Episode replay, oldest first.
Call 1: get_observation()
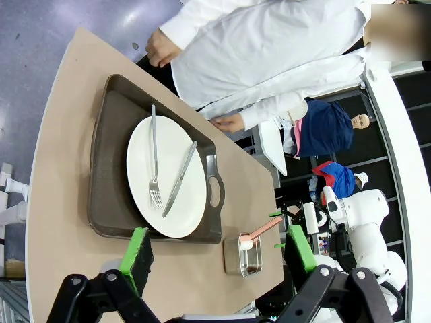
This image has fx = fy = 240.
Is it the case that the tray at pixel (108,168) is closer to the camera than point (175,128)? Yes
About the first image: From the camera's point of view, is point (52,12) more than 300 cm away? No
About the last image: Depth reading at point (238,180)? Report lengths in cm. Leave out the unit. 87.1
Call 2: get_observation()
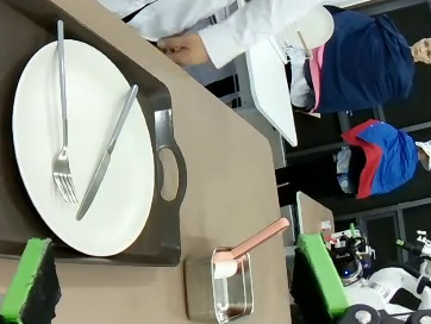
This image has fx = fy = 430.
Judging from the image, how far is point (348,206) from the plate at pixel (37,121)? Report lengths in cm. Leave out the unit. 467.9
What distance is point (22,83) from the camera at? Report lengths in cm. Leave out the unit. 39.4
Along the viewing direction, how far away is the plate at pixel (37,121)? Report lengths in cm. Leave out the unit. 41.8
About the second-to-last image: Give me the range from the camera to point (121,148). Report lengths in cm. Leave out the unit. 41.6
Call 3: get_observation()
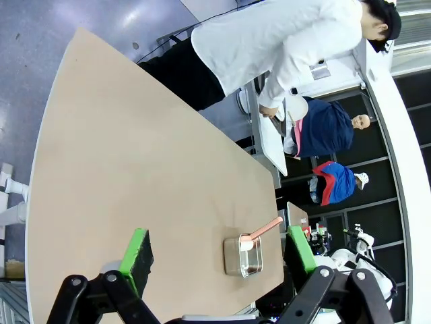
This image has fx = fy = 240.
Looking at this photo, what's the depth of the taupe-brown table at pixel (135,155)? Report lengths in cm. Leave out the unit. 44.8
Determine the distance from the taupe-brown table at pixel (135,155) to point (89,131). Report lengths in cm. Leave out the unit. 11.0
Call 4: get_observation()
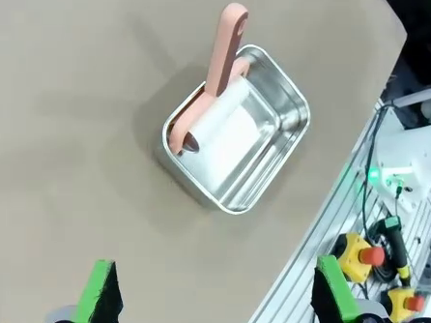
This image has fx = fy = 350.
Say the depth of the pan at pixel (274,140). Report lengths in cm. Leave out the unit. 45.0
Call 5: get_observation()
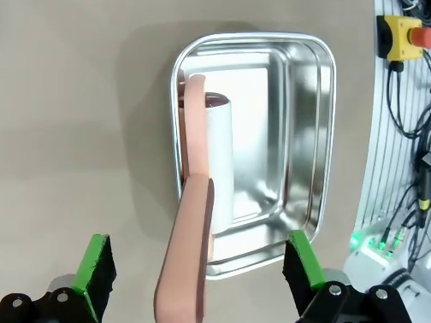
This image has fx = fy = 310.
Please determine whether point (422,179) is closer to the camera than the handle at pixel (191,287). No
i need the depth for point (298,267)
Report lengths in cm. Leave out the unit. 11.9
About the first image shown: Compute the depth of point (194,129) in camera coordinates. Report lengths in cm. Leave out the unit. 61.5
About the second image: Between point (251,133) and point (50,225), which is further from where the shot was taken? point (251,133)
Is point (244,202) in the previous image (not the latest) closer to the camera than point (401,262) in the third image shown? Yes
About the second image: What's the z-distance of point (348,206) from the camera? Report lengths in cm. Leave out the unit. 474.6
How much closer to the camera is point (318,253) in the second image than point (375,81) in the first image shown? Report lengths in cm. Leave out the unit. 381.6
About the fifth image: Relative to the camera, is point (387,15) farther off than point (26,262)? Yes
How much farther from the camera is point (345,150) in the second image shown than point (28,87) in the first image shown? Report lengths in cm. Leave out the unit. 230.1
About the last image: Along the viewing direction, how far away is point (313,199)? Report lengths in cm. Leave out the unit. 26.7
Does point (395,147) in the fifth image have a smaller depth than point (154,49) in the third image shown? Yes
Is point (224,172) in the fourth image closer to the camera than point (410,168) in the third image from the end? Yes
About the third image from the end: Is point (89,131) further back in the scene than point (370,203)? No
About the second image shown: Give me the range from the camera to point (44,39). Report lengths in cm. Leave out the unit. 45.8
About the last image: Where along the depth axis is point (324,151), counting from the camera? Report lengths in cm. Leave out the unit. 24.4
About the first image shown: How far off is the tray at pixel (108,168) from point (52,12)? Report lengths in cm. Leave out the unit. 146.8
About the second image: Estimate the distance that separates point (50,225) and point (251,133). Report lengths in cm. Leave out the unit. 83.2
